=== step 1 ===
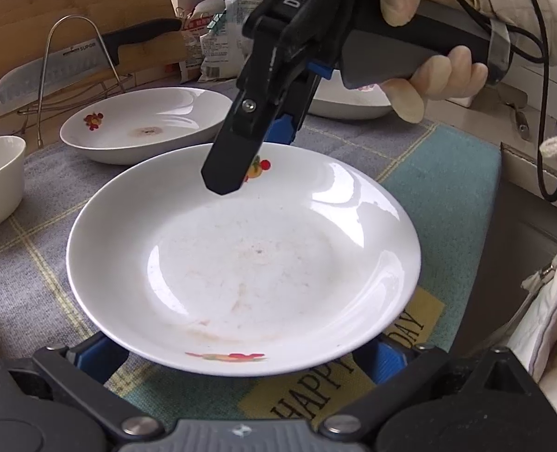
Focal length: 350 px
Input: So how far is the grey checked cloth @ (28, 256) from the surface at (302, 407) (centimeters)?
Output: 20.0
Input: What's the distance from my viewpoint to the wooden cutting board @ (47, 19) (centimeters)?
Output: 30.3
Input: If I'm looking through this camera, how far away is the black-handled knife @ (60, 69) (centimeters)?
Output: 32.7
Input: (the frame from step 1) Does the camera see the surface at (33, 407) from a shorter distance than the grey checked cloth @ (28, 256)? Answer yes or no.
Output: yes
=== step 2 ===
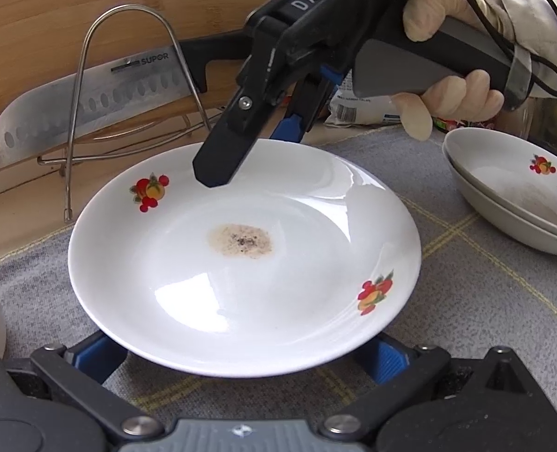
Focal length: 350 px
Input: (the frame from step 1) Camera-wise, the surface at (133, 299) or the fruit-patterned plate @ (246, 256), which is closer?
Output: surface at (133, 299)
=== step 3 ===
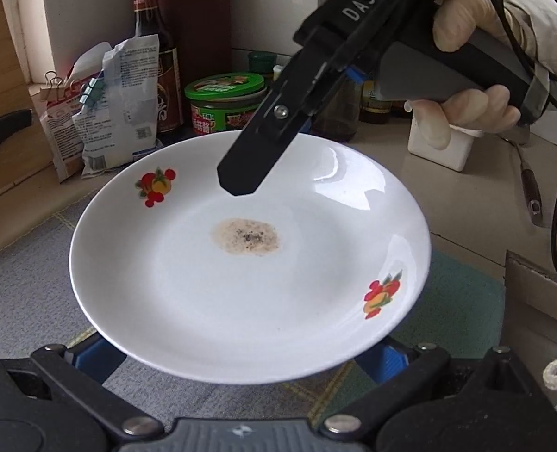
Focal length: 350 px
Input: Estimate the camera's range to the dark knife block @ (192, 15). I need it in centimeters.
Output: 40.0
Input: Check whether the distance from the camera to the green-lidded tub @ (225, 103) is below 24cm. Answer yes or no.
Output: no
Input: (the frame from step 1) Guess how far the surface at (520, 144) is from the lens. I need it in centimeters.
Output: 45.8
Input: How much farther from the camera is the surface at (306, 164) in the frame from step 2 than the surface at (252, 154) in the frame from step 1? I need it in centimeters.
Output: 8.3
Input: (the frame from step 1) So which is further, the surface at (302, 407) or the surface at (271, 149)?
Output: surface at (271, 149)
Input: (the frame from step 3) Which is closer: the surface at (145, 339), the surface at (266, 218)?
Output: surface at (145, 339)
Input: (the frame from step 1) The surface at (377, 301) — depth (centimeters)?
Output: 14.6
